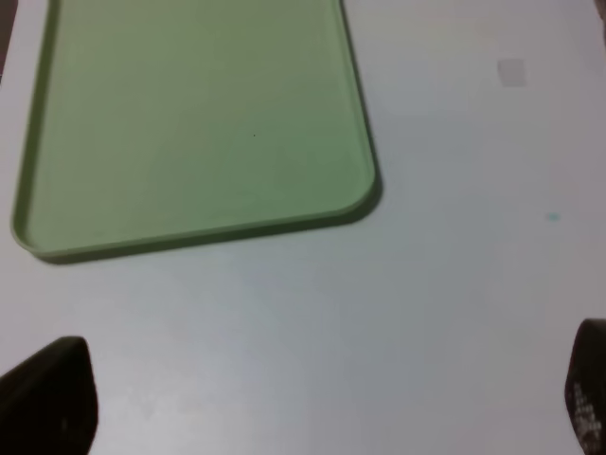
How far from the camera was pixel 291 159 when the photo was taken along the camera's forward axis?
420 mm

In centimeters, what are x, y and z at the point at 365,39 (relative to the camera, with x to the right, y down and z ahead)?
(5.2, -15.4, 48.1)

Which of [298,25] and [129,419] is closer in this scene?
[129,419]

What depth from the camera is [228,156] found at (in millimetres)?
426

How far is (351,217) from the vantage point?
39.6 cm

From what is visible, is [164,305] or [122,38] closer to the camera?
[164,305]

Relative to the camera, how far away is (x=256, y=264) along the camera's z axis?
385 millimetres

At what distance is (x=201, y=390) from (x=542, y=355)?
20.1 centimetres

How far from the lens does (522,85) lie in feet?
1.444

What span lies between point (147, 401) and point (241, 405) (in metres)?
0.057

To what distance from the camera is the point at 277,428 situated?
0.330 meters

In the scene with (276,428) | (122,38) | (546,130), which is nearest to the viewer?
(276,428)

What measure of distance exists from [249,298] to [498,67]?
26.4 cm

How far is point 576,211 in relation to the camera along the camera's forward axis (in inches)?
15.04

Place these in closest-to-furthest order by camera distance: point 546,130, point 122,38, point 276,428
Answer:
1. point 276,428
2. point 546,130
3. point 122,38

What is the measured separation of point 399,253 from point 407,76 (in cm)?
15.7

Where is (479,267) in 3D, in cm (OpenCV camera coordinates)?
(11.2, 2.7, 36.8)

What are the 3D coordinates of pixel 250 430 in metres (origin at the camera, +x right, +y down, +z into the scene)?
(-0.030, 0.117, 0.331)

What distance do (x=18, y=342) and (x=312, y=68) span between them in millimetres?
290

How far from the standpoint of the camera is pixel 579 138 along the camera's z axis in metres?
0.411

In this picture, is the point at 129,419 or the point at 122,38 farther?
the point at 122,38

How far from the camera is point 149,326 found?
37.0 centimetres

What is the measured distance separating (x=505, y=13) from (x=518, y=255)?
22.5cm
